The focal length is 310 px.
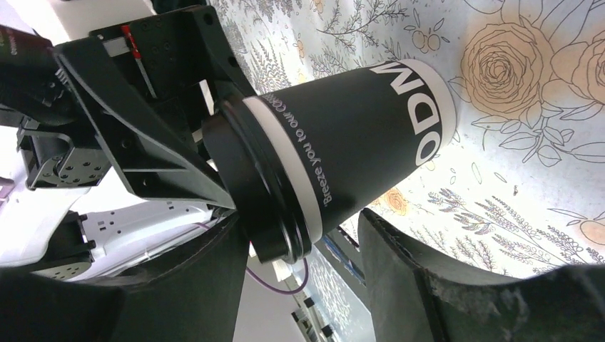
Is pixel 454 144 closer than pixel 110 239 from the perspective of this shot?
Yes

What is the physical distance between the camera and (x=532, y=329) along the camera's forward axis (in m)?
0.039

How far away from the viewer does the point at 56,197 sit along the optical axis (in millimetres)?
316

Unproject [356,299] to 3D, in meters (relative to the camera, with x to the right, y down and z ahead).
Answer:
(0.080, 0.196, 0.481)

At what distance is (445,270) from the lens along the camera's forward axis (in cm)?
7.1

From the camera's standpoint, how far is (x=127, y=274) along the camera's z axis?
0.071 meters

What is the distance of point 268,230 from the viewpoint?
0.403ft

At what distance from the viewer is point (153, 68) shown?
0.645ft

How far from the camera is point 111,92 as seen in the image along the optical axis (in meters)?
0.156

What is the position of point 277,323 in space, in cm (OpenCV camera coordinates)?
(-22.5, 121.7, 251.3)

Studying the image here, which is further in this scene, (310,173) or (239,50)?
(239,50)

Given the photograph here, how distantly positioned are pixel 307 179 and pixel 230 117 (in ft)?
0.132

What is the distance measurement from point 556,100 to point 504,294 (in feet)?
0.368

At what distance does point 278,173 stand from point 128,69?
132 millimetres

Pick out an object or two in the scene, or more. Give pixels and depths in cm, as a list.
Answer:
- cup [371, 135]: 13.9 cm

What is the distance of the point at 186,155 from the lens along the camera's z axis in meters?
0.163

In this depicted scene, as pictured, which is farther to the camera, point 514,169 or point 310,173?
point 514,169

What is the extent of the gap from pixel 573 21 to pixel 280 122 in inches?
4.27
